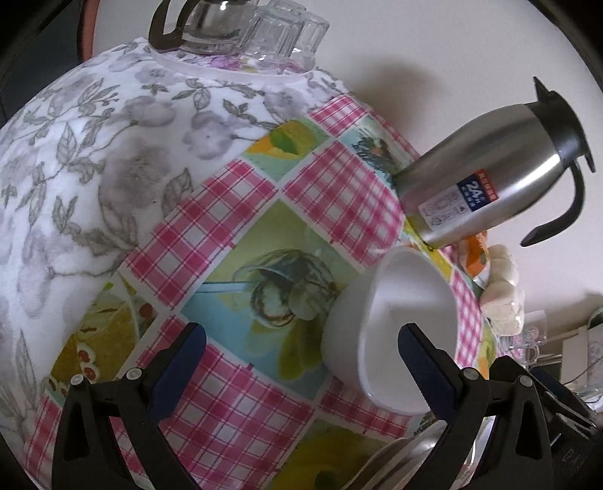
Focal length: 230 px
depth of the spot at pixel x=231, y=103
Approximately 19.5cm.

Is the spot at pixel x=466, y=277 nearer the camera than the spot at pixel x=183, y=144 is? Reply YES or NO.
NO.

Of the spot at pixel x=172, y=127 and the spot at pixel x=352, y=296, which lies nearer to the camera?
The spot at pixel x=352, y=296.

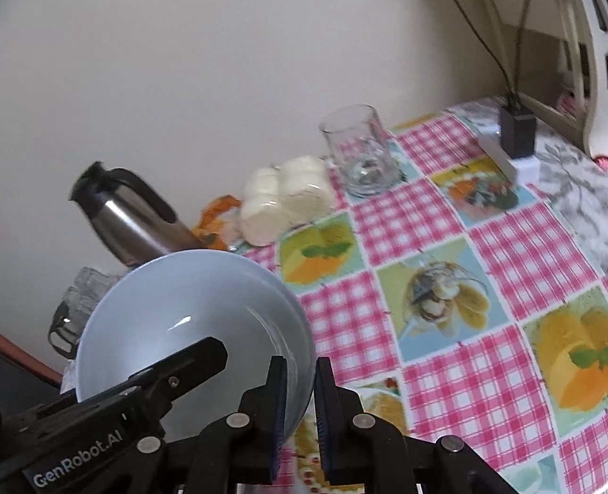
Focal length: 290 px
depth of the spot at pixel x=400, y=50
Approximately 43.3cm.

Is the spot at pixel x=370, y=122 nearer the camera than the spot at pixel x=75, y=432 is? Reply YES or NO.
NO.

Of the spot at pixel x=268, y=159 and the spot at pixel x=378, y=126, which lies nearer to the camera?
The spot at pixel x=378, y=126.

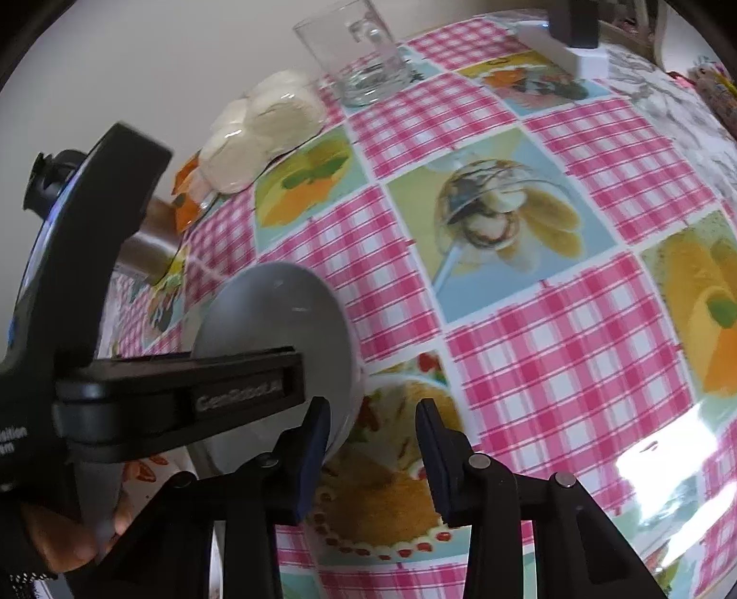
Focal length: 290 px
depth of the spot at pixel x=504, y=287
Approximately 14.4cm.

Is the spot at pixel x=221, y=240 nearer the camera than the spot at pixel x=472, y=223 is? Reply YES or NO.
NO.

Of the spot at pixel x=539, y=321 and the spot at pixel x=223, y=95, which lies nearer to the camera?
The spot at pixel x=539, y=321.

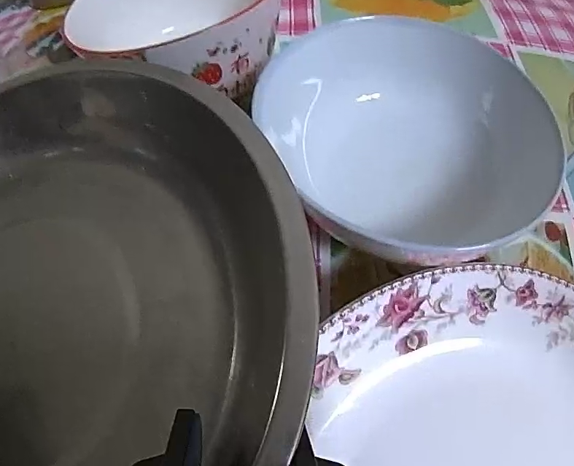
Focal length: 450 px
depth of the spot at pixel x=507, y=311
Approximately 14.9cm.

Is the spot at pixel x=274, y=410 nearer the camera than the spot at pixel x=112, y=248 is? Reply YES or NO.
YES.

Of the spot at pixel x=416, y=63 and the spot at pixel x=402, y=376, which lies nearer to the camera?
The spot at pixel x=402, y=376.

